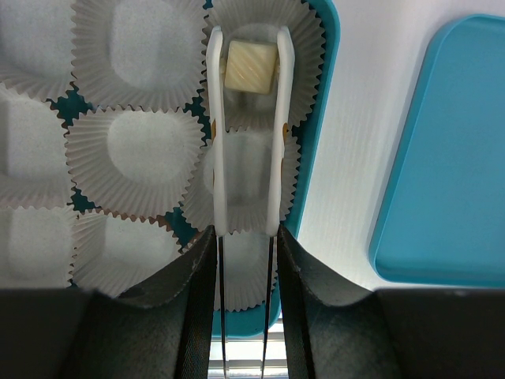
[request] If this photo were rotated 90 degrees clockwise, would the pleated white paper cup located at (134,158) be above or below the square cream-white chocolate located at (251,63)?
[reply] above
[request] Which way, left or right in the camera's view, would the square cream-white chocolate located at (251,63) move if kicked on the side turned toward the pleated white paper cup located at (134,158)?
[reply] right
